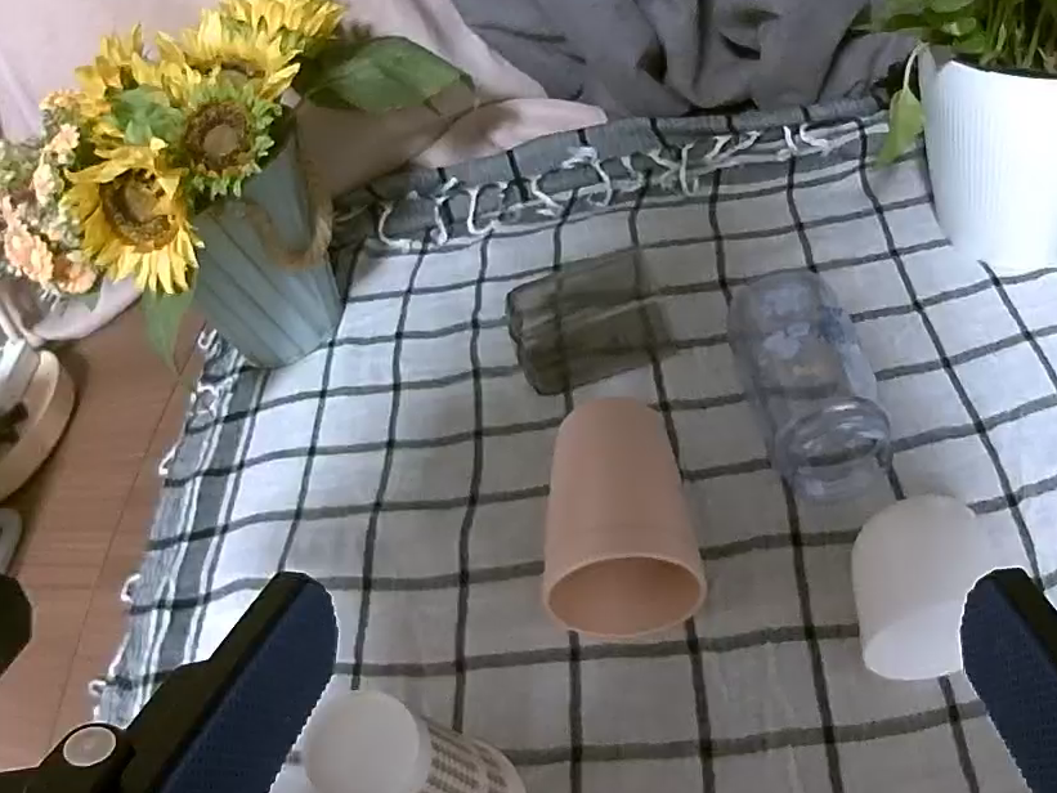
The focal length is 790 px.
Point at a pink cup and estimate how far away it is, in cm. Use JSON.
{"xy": [621, 519], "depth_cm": 34.8}
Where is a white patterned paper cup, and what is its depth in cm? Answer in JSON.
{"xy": [419, 783], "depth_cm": 25.2}
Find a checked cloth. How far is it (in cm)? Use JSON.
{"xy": [728, 757], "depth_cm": 32.1}
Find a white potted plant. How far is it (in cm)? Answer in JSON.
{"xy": [1024, 152], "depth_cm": 43.4}
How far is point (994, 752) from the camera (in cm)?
29.4
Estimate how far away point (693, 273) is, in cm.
56.2
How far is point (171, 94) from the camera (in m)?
0.402
